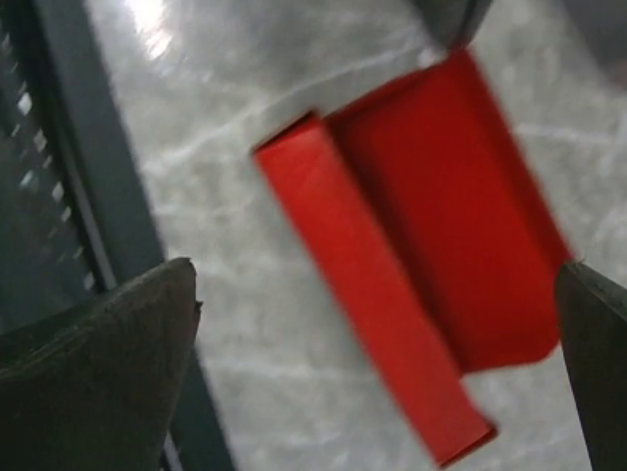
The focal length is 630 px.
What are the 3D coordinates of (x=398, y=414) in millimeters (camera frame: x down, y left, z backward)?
(87, -42, -306)

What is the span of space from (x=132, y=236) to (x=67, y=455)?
0.199 m

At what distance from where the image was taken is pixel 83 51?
275 mm

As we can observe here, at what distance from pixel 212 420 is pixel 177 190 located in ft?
0.365

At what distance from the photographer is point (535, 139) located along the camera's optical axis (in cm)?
27.6

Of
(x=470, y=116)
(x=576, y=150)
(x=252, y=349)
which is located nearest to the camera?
(x=470, y=116)

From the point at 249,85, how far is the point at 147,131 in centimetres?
4.8

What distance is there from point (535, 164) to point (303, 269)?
0.118 meters

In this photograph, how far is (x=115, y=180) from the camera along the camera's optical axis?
28.6cm

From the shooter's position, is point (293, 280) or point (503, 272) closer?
point (503, 272)

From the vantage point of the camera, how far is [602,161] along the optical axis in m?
0.277

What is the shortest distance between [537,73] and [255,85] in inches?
4.96

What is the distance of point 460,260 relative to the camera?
26.2 cm

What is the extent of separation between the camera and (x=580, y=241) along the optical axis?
0.938ft

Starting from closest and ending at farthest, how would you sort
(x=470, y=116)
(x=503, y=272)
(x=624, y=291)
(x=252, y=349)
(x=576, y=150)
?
(x=624, y=291) → (x=470, y=116) → (x=503, y=272) → (x=576, y=150) → (x=252, y=349)

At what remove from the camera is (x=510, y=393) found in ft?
0.995

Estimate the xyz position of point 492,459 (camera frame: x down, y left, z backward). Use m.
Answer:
(0.112, -0.090, -0.311)

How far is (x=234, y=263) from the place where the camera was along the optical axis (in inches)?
11.46

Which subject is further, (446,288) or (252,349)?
(252,349)

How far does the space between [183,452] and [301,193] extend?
16.9cm

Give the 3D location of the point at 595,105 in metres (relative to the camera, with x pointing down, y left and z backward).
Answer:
(-0.060, -0.130, -0.272)

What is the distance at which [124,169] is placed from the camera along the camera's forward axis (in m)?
0.285

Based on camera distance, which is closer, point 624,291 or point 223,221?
point 624,291
